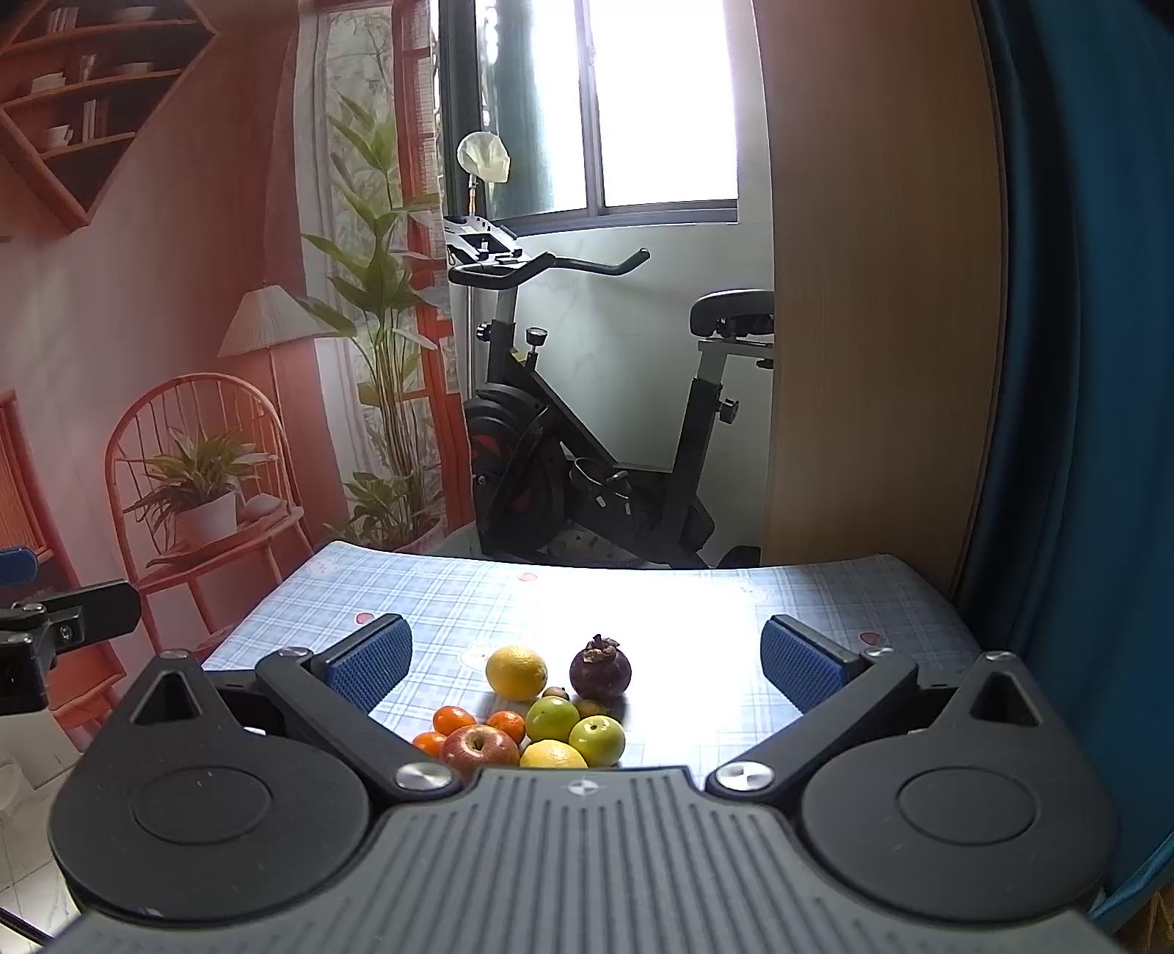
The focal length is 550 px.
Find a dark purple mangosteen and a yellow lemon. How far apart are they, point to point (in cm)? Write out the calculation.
Dark purple mangosteen: at (600, 668), depth ≈ 48.1 cm
Yellow lemon: at (516, 672), depth ≈ 48.9 cm
Offset in the image plane ≈ 7.8 cm
Depth offset = 48.9 - 48.1 = 0.8 cm
Straight-line distance = √(offset in the image plane² + depth offset²) = √(7.8² + 0.8²) = 7.8 cm
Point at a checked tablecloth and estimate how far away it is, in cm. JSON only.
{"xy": [661, 602], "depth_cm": 65.0}
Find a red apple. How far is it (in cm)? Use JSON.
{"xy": [479, 747], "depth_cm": 40.1}
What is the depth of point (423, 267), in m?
1.19
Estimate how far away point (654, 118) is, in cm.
134.9
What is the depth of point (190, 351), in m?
0.80
